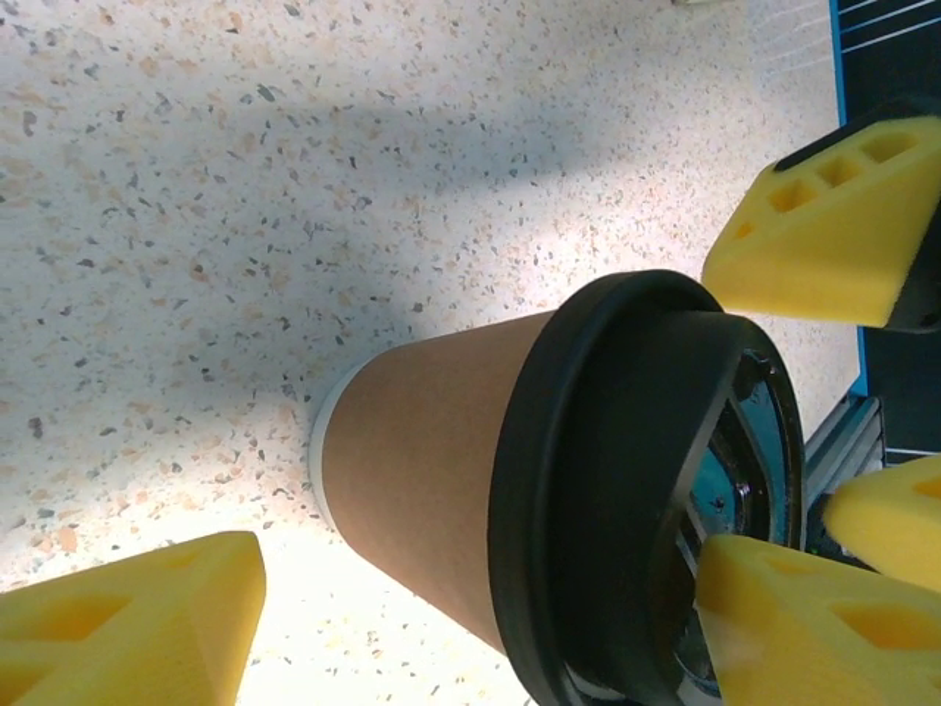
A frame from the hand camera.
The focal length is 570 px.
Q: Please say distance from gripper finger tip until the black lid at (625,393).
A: approx. 3.6 cm
